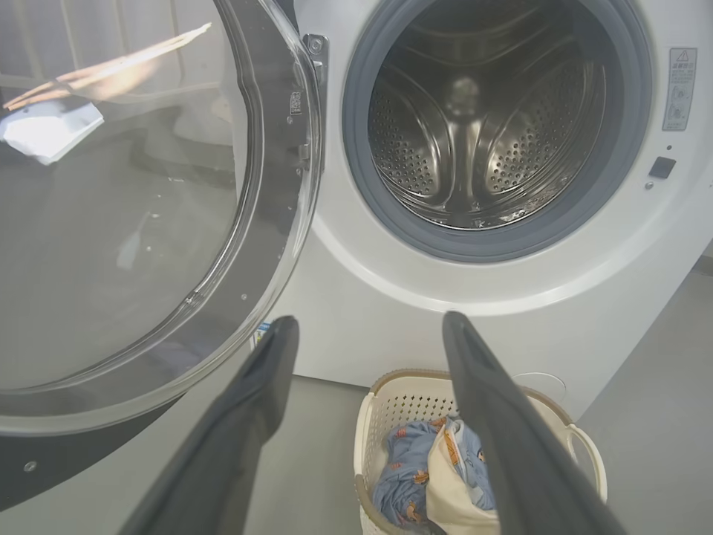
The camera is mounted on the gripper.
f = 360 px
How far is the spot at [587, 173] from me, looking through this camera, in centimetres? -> 42.1 centimetres
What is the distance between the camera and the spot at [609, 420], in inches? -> 25.4 inches
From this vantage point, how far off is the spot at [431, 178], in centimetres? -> 77.3 centimetres
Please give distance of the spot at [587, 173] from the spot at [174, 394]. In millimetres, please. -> 472 millimetres
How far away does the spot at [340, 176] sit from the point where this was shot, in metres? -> 0.460 metres
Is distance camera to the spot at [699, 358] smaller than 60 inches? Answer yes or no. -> Yes
